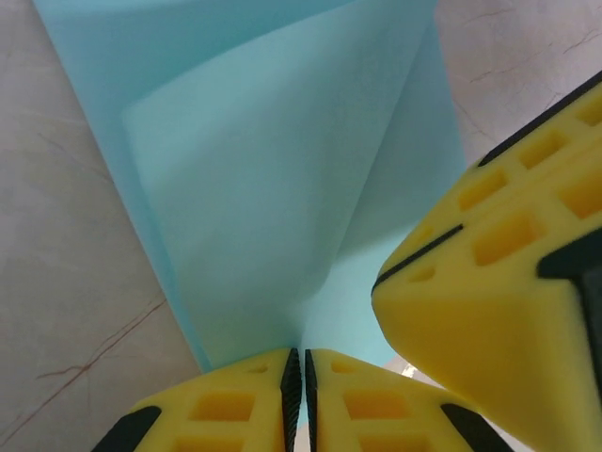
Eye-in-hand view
[request] Please determine whether point (x=572, y=35) is closer to the camera than point (x=563, y=141). Answer yes or no.
[reply] No.
[request] Please estimate how far point (x=520, y=125) lies from point (x=19, y=25). In inches, please. Use a full sentence.
[reply] Measured point to point, point (x=520, y=125) and point (x=19, y=25) are 5.5 inches apart.
[request] please estimate depth for point (x=520, y=125)
In inches, please. Use a full sentence.
[reply] From the lens, point (x=520, y=125) is about 5.0 inches away.
[request] Estimate the distance from the camera to point (x=369, y=187). In inches, please. Use a full sentence.
[reply] Point (x=369, y=187) appears at a camera distance of 3.9 inches.
[request] Let me know the depth of point (x=293, y=112). In inches, please. Use a full sentence.
[reply] In camera coordinates, point (x=293, y=112) has a depth of 3.4 inches.
[request] Are the camera and point (x=390, y=417) less than 5.1 inches apart? Answer yes or no.
[reply] Yes.
[request] What depth does the camera see point (x=19, y=25) at? In inches, please. Use a full sentence.
[reply] Looking through the camera, point (x=19, y=25) is about 2.4 inches away.
[request] Could you work out the distance between point (x=293, y=112) and point (x=390, y=417)? In inches, please. Use a full sentence.
[reply] The actual distance between point (x=293, y=112) and point (x=390, y=417) is close to 2.6 inches.
